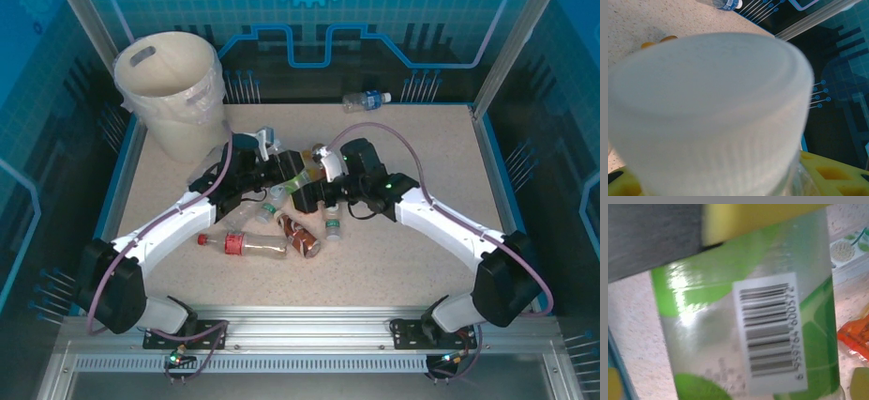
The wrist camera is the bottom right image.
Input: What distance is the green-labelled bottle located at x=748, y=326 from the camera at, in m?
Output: 0.070 metres
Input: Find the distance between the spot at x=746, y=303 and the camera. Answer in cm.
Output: 6.8 centimetres
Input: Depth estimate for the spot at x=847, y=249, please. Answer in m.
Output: 0.236 metres
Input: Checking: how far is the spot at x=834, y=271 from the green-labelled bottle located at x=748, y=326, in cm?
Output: 19.3 centimetres
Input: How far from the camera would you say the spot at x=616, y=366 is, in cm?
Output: 42.4 centimetres
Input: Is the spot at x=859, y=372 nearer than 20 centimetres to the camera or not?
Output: yes
